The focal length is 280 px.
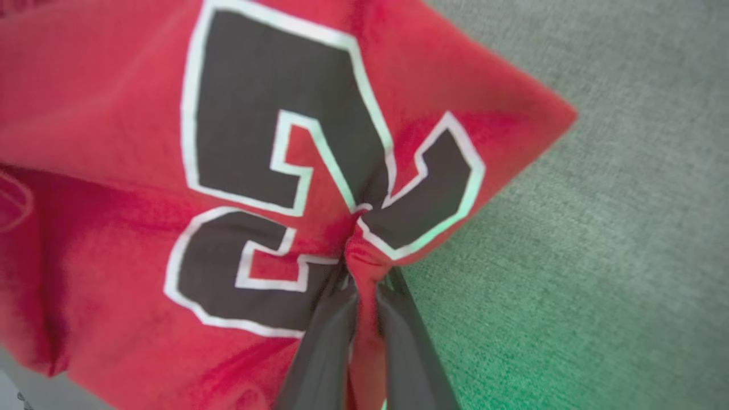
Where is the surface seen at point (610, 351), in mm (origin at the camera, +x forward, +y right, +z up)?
(77, 72, -43)

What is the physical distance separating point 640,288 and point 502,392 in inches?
1.98

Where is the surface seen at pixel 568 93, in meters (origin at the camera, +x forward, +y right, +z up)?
(0.084, 0.064, 0.034)

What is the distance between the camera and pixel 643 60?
0.08m

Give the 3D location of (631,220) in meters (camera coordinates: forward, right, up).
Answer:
(0.078, 0.079, -0.005)

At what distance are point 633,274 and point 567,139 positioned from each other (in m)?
0.04

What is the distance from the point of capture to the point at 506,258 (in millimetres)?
84

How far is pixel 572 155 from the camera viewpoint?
8.3 centimetres

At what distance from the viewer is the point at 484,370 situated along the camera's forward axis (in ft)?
0.27

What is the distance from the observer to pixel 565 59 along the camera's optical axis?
8.6 cm

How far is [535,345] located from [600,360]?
0.02 meters

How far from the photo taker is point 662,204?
0.08m

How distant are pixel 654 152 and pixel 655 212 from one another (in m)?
0.02

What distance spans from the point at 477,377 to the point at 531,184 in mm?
61

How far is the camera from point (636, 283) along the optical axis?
7.7cm

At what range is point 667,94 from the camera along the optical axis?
8.0 cm

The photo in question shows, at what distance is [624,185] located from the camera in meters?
0.08

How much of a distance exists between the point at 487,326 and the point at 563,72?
8.3 centimetres
